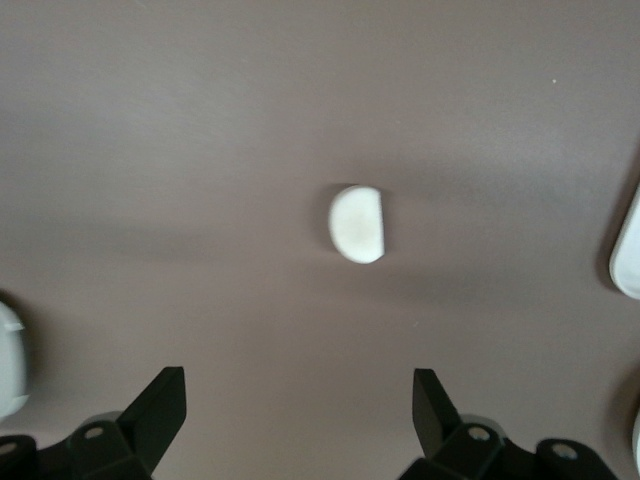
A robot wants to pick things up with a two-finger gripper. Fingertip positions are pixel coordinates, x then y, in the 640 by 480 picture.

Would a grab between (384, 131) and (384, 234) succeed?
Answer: No

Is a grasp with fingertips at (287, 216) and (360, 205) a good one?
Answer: No

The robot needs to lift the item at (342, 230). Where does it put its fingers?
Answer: [[319, 226], [389, 217]]

